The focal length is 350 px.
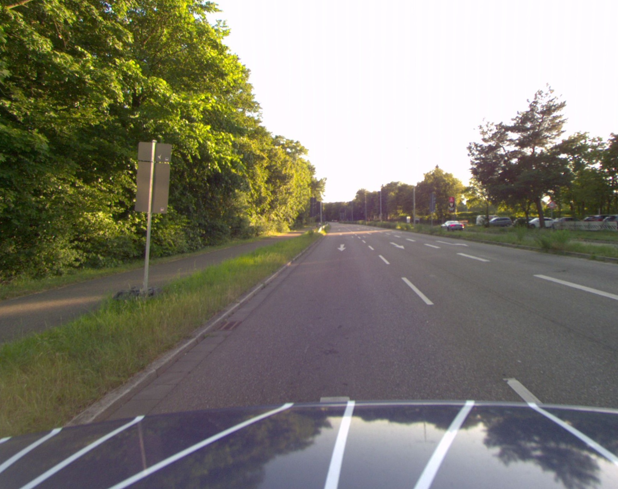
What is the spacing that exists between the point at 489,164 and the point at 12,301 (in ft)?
125

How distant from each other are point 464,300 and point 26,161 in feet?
34.5

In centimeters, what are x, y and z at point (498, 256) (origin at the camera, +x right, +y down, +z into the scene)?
(762, 50, 1322)

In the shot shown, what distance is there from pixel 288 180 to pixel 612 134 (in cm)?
4145

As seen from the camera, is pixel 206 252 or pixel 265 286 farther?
pixel 206 252

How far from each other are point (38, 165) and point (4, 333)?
673 centimetres

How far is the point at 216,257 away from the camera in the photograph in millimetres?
16199

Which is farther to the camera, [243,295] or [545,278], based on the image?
[545,278]

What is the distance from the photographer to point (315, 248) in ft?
71.9

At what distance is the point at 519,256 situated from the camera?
12950 millimetres

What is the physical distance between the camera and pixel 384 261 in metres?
13.7

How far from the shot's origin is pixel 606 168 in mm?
42460

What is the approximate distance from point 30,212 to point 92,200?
1545 millimetres

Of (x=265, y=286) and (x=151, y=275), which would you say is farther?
(x=151, y=275)

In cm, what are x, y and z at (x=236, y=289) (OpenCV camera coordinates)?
(-148, 96, 786)

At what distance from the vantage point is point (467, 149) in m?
36.7

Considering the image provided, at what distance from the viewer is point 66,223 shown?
36.4 feet

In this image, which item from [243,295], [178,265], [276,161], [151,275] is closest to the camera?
[243,295]

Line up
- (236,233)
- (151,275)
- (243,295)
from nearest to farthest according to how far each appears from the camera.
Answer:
(243,295) → (151,275) → (236,233)

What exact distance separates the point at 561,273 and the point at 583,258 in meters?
2.96

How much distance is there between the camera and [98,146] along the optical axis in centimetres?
1111

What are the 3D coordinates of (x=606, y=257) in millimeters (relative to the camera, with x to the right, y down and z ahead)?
(9458, 426, 10060)

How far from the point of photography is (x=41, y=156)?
9.22 m
